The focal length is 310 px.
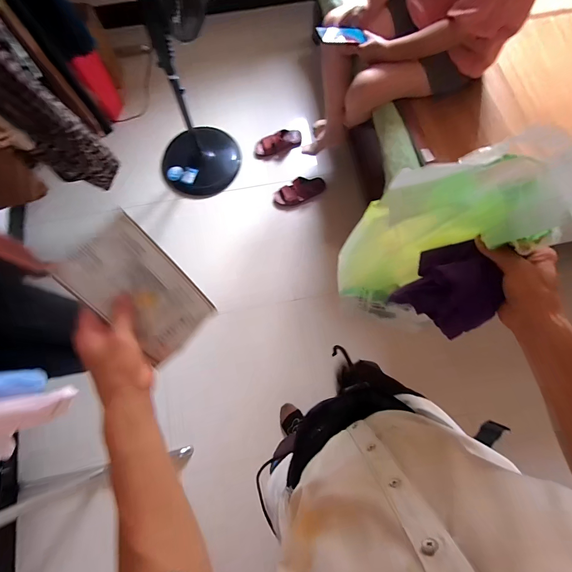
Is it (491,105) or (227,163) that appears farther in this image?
(227,163)

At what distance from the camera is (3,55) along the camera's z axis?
0.712 meters

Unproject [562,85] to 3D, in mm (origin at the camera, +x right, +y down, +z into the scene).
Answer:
(994, -720, 1124)

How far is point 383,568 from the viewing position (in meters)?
0.228

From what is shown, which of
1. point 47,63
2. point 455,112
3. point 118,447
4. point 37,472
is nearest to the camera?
point 118,447

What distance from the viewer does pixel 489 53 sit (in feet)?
3.133

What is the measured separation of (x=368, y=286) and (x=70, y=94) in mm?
1117

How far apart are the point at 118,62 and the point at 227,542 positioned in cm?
228.6

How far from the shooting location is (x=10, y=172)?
0.709m

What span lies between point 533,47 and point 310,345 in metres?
1.445

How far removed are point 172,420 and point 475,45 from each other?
1632 millimetres

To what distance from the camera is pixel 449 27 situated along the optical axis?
2.844ft

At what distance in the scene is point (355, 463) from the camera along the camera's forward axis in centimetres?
37.7

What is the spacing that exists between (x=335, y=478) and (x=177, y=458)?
103.8 centimetres

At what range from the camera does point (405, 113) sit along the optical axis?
1014 millimetres

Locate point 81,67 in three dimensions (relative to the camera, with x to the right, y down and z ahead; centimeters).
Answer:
(-86.9, -92.8, 132.7)

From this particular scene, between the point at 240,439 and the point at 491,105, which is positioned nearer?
the point at 491,105

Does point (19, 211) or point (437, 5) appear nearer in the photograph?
point (437, 5)

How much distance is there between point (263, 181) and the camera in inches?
60.67

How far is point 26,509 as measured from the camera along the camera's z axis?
115.3 cm

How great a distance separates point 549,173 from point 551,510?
25.8 centimetres

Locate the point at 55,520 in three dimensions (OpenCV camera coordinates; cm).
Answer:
(-90.6, 92.4, 123.0)

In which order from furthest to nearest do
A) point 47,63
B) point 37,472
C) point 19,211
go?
point 19,211
point 37,472
point 47,63
